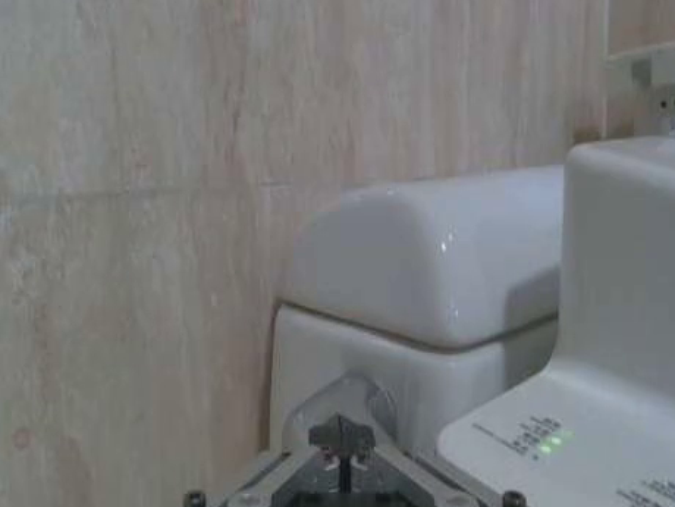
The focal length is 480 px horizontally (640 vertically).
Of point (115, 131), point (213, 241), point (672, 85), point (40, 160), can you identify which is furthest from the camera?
point (672, 85)

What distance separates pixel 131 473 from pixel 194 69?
0.170 meters

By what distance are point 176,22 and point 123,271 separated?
0.107 m

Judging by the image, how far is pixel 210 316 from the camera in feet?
0.911

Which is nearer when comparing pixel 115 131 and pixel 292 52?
pixel 115 131

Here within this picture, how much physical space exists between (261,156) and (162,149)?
0.212ft

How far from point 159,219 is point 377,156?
17.8 cm

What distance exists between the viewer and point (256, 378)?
305 mm

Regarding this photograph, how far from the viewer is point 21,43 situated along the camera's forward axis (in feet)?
0.709

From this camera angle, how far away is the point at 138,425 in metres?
0.247

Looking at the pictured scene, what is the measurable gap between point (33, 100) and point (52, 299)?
7.0 cm

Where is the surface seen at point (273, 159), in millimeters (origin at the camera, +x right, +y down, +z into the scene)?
(-41, -45, 309)

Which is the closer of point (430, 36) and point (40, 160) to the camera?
point (40, 160)

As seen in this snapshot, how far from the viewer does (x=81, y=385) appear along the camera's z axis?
0.755ft

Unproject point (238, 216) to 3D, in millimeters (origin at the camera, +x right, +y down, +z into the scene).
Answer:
(-61, -16, 291)

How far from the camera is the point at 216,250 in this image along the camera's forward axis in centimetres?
28.1

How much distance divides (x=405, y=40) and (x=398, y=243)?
193 mm

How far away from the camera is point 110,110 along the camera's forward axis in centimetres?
24.2

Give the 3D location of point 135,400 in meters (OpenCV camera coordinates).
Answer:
(-0.107, 0.059, 0.247)

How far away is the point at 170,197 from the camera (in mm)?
263

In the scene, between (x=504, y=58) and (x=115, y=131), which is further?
(x=504, y=58)

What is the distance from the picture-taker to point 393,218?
0.248 metres

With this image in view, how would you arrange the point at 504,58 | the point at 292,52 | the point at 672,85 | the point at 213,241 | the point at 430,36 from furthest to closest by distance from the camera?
the point at 672,85 → the point at 504,58 → the point at 430,36 → the point at 292,52 → the point at 213,241
